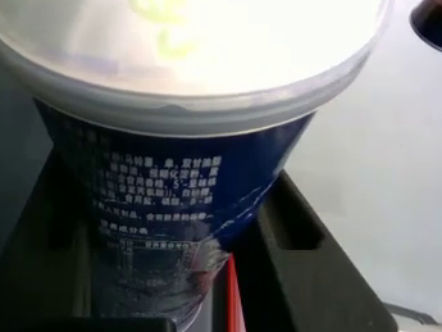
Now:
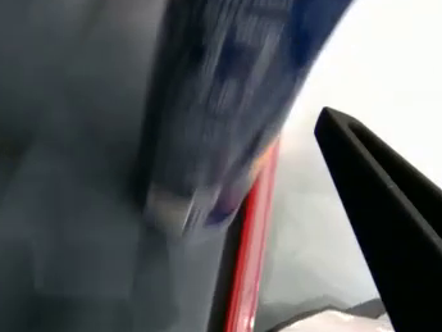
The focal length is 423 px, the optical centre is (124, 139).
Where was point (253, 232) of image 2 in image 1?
out of view
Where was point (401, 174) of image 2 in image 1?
on the gripper
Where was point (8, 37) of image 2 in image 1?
out of view
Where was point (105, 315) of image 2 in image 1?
out of view
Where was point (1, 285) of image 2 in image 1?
out of view
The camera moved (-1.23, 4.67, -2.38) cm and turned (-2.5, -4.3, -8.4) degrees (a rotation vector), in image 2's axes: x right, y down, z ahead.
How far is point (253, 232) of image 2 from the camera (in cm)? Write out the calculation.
Same point in image 1: out of view, so can't triangulate
Depth by eye ~ 24.6 cm
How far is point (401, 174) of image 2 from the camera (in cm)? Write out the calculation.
Same point in image 1: it moves with the camera, so can't triangulate
Depth by eye ~ 9.8 cm
